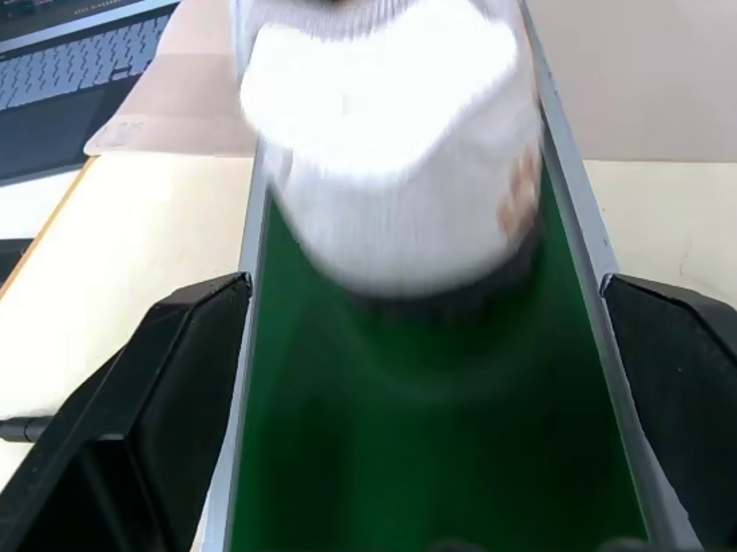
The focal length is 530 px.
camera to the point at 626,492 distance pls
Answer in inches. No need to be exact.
Somewhere near 4 in.
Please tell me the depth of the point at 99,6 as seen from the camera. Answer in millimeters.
It's about 456 mm away.
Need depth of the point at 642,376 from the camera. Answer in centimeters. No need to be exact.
The depth is 9 cm.
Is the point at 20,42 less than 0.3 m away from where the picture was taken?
no
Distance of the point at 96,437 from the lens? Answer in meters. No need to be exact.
Around 0.06 m.
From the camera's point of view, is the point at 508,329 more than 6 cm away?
yes
